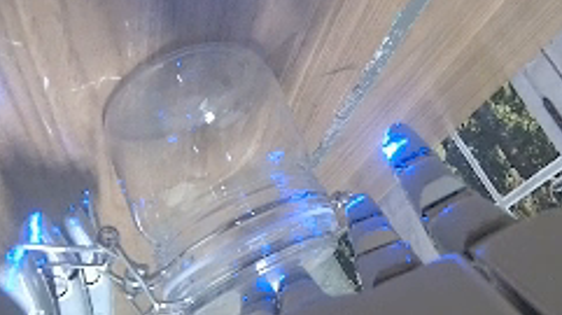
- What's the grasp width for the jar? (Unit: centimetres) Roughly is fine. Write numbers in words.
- Seven centimetres.
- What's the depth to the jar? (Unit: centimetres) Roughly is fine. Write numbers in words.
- Eighteen centimetres.
